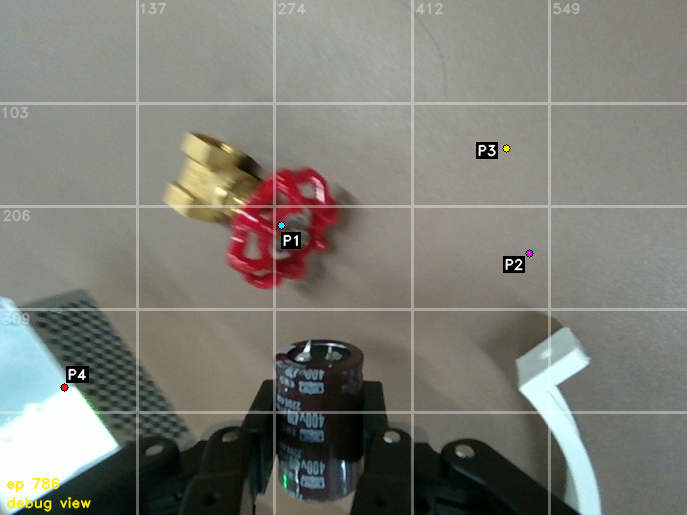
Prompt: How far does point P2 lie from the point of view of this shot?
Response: Point P2 is at a depth of 6.5 in.

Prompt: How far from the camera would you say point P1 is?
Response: The distance from the camera to point P1 is 6.0 in.

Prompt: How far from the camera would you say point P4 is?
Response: The z-distance from the camera to point P4 is 7.8 in.

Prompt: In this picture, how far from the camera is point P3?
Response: From the lens, point P3 is about 6.4 in away.

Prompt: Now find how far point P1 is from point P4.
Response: The estimated distance from point P1 to point P4 is 5.6 in.

